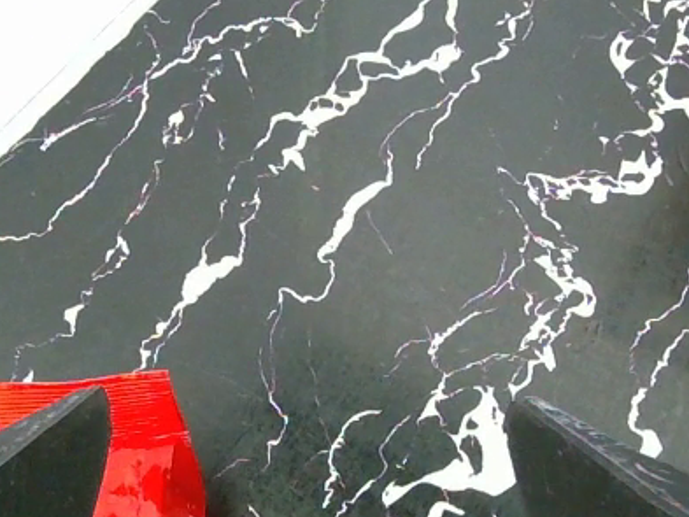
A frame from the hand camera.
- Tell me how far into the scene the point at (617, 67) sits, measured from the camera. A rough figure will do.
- 34 cm
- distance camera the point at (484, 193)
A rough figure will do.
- 30 cm
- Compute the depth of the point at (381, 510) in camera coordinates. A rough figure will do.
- 23 cm
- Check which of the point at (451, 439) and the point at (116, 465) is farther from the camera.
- the point at (451, 439)
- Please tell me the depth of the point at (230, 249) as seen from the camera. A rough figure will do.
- 28 cm
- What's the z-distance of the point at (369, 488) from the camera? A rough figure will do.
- 23 cm
